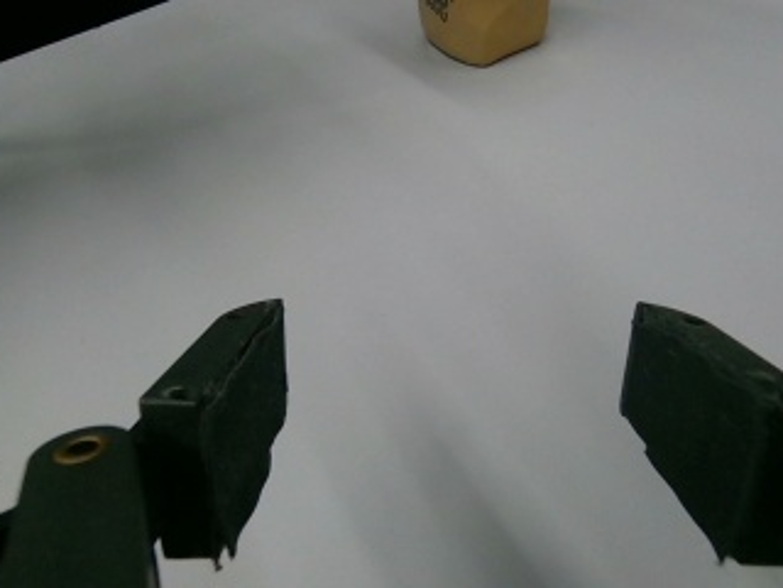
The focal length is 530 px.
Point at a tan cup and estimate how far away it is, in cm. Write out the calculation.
Pixel: (478, 30)
Edges: (426, 33), (544, 33)
Apparent span = 544 − 426 = 118 px
True span ≈ 7.1 cm
Distance from the camera = focal length × true span / apparent span = 530 × 7.1 / 118 = 31.9 cm
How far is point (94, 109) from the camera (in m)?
0.370
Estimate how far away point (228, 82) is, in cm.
36.2
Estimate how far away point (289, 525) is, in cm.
16.6
